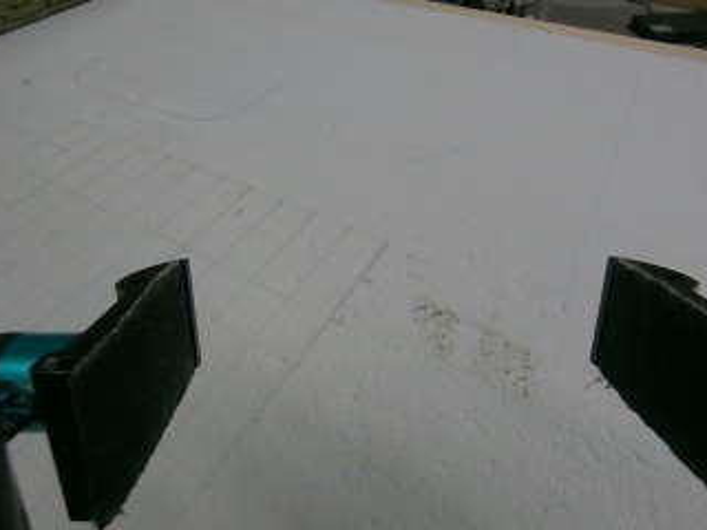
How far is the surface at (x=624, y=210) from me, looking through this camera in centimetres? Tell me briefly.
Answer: Roughly 22.7 cm.
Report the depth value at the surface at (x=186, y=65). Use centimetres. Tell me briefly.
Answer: 33.9 cm, roughly.
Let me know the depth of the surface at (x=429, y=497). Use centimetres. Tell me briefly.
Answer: Estimated at 14.2 cm.
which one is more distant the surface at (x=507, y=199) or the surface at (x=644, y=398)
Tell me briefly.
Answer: The surface at (x=507, y=199).
